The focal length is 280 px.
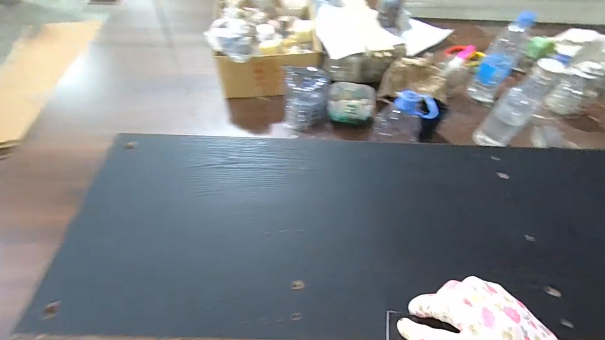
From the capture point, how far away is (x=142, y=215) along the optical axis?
17.14 inches

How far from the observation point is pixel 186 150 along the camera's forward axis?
0.490 meters

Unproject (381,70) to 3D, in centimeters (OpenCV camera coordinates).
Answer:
(19.4, -24.4, 67.6)

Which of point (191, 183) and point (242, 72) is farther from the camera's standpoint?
point (242, 72)

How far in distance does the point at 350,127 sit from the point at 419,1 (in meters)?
0.717

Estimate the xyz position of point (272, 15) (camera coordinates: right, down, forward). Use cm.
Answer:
(-8.0, -42.2, 76.8)

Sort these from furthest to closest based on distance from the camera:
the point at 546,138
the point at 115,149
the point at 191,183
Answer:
the point at 546,138, the point at 191,183, the point at 115,149

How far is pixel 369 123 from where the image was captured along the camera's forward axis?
63.3 cm

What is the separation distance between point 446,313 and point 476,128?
1.760 ft

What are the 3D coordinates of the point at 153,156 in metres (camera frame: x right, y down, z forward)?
(-0.234, -0.022, 0.443)

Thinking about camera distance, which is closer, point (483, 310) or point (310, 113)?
point (483, 310)

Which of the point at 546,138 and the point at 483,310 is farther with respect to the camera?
the point at 546,138

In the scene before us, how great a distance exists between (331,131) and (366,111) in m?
0.094

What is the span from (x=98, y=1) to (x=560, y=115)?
2606 mm

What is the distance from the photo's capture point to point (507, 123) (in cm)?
57.7

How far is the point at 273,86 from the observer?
0.673m

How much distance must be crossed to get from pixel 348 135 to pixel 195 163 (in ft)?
1.127

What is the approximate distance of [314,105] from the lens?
2.106 ft

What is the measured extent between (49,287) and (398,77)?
0.716 m

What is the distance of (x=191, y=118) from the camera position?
2.073 feet

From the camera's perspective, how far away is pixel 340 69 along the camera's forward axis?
0.717 m

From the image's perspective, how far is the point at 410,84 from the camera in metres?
0.661

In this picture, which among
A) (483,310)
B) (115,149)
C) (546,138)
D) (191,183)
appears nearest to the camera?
(483,310)
